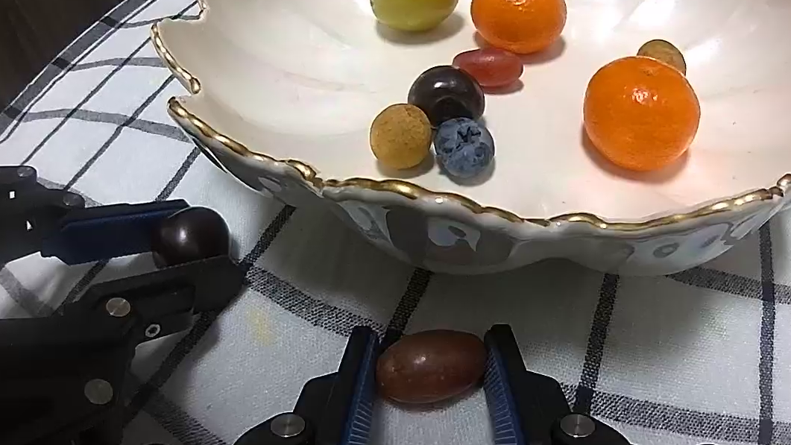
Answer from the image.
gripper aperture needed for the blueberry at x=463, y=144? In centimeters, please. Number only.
2.0

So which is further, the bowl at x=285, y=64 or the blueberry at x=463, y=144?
bowl

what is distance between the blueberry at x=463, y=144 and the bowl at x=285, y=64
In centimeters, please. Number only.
10.1

